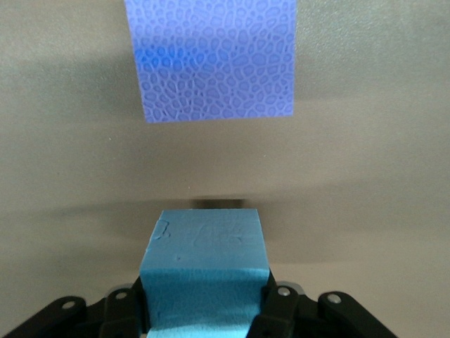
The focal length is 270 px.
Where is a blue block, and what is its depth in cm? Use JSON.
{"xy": [205, 271], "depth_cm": 12.5}
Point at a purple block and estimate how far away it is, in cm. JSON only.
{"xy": [214, 59], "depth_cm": 10.0}
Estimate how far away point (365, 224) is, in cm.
19.9
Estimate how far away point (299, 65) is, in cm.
15.9
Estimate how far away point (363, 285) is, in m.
0.222
